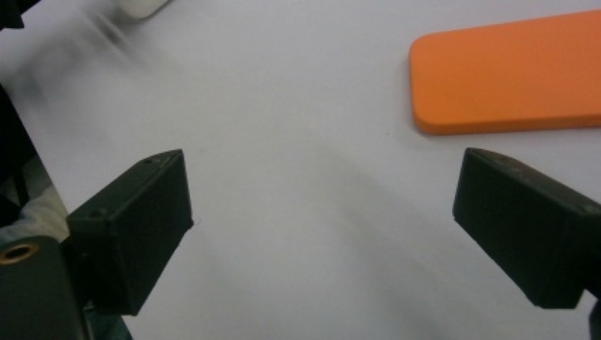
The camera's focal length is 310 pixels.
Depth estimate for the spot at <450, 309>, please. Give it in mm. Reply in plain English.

The spot at <450, 309> sits 137 mm from the camera.

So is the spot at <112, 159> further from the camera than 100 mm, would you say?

Yes

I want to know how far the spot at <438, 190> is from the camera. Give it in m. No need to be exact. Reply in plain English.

From where the picture was taken, the spot at <438, 190> is about 0.16 m away.

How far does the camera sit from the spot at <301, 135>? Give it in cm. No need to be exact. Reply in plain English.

From where the picture was taken, the spot at <301, 135> is about 21 cm away.

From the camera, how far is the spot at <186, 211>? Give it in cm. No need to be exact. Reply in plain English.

The spot at <186, 211> lies at roughly 9 cm from the camera.

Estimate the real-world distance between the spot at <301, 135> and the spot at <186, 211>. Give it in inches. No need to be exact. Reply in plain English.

The spot at <186, 211> lies at a distance from the spot at <301, 135> of about 5 in.

